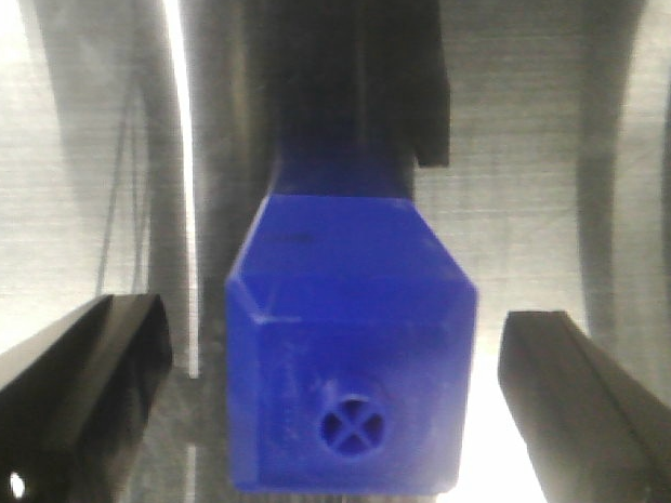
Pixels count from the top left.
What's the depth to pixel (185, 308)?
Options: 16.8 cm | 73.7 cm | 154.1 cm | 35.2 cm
16.8 cm

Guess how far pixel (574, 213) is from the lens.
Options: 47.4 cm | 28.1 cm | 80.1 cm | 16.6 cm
16.6 cm

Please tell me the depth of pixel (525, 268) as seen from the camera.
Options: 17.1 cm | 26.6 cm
17.1 cm

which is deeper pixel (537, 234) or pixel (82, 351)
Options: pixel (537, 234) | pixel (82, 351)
pixel (537, 234)

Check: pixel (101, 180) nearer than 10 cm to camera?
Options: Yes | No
No

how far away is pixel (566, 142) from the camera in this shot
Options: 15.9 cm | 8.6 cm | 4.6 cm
15.9 cm

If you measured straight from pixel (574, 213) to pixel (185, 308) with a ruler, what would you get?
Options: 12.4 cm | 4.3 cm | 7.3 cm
12.4 cm

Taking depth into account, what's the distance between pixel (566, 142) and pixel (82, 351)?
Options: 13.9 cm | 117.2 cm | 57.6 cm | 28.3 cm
13.9 cm

